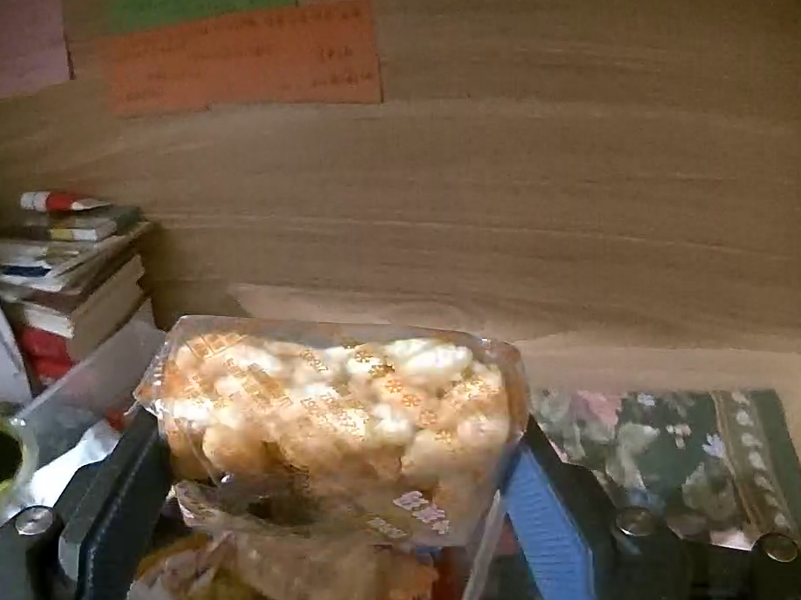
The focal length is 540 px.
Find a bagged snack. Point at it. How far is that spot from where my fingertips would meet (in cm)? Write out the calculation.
Where the fingertips would meet: at (335, 431), depth ≈ 12.9 cm
Bagged snack: at (387, 433), depth ≈ 9.7 cm
Forward = object depth − fingertip depth = 9.7 − 12.9 = -3.2 cm
Right of the fingertips ≈ 0.9 cm
Down from the fingertips ≈ -0.9 cm
Total distance = √(forward² + right² + down²) = √((-3.2)² + 0.9² + (-0.9)²) = 3.4 cm
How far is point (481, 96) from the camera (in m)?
0.287
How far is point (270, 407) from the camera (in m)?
0.102
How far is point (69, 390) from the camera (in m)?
0.294
